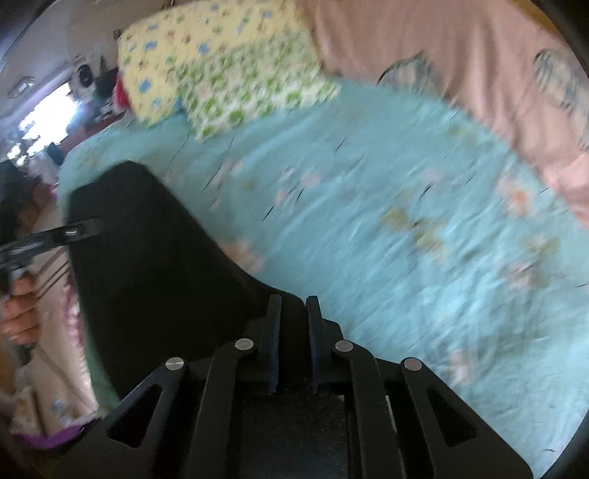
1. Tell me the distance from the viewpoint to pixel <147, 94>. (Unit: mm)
Roughly 351 mm
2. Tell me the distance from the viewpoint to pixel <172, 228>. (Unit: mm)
Roughly 173 mm
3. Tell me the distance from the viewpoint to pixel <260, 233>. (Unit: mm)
Roughly 229 mm
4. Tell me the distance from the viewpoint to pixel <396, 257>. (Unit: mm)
Roughly 192 mm
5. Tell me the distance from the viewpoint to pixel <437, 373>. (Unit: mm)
Roughly 126 mm
